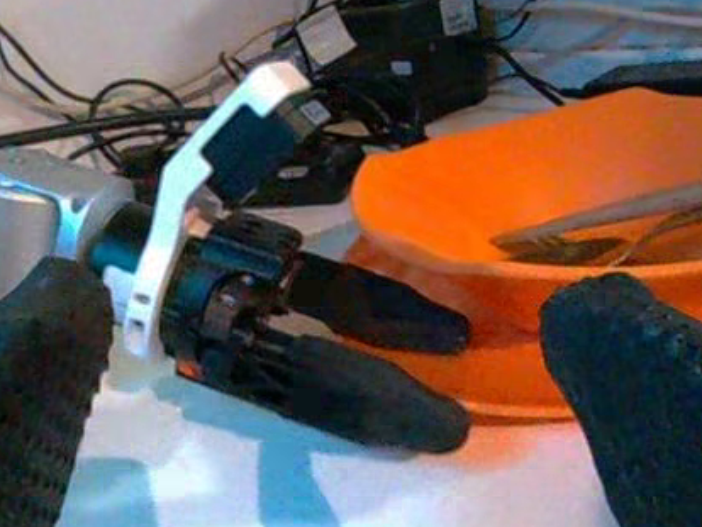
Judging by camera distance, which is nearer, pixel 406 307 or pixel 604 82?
pixel 406 307

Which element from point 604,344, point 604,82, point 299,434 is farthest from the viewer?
point 604,82

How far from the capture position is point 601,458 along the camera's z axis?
9.4cm

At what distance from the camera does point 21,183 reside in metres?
0.237

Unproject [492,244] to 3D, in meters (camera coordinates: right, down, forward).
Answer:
(0.065, -0.009, 0.323)

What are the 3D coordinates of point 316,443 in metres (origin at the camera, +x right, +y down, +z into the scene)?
(-0.013, 0.067, 0.253)

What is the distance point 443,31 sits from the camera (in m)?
0.607

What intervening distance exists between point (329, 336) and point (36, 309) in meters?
0.220

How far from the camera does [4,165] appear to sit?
0.243 meters

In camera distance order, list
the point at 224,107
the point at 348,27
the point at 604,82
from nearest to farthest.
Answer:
the point at 224,107, the point at 604,82, the point at 348,27

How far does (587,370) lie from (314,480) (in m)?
0.161

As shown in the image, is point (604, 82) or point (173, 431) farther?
point (604, 82)

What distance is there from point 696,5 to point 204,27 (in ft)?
1.476

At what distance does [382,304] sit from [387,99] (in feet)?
1.209

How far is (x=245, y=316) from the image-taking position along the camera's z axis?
0.227 meters

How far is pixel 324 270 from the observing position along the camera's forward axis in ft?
0.895

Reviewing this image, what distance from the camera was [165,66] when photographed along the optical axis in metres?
0.682

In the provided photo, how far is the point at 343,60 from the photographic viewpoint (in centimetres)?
63.1

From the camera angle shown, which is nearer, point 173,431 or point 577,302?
point 577,302

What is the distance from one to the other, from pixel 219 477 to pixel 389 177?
0.493 ft

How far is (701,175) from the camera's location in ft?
0.958

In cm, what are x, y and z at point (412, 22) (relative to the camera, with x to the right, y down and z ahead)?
(5.4, -21.3, 60.2)

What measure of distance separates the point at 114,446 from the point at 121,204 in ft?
0.340
